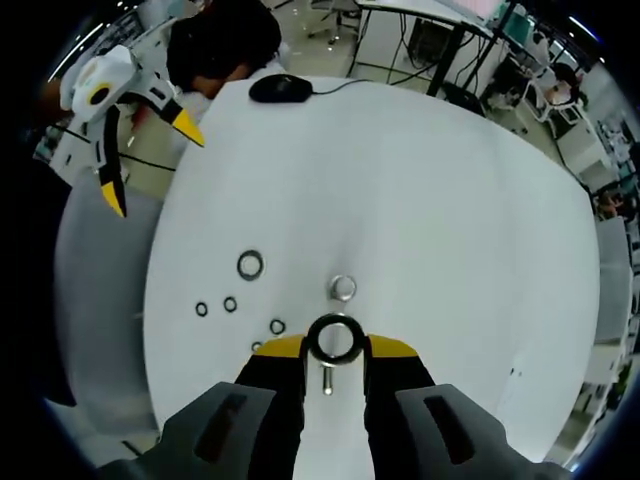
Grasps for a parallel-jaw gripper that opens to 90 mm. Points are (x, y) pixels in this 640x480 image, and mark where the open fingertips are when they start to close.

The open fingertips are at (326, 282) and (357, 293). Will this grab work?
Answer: Yes

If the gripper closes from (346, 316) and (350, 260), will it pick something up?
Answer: Yes

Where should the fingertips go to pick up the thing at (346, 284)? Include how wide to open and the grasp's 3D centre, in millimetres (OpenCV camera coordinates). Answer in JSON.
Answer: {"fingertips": [[339, 265], [344, 310]], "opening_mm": 41, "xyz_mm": [13, 40, 189]}

